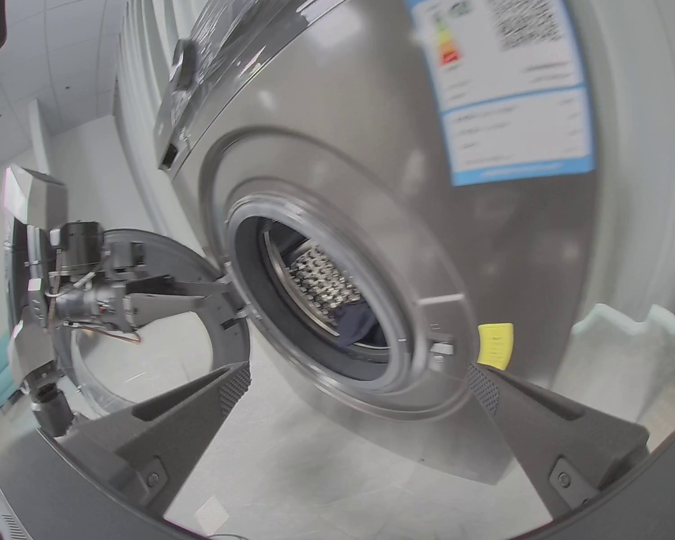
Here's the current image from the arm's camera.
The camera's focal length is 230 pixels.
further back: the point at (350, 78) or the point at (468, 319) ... the point at (468, 319)
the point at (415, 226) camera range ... 14 cm
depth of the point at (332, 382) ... 41 cm
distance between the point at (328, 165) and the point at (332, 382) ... 38 cm
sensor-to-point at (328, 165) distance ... 15 cm
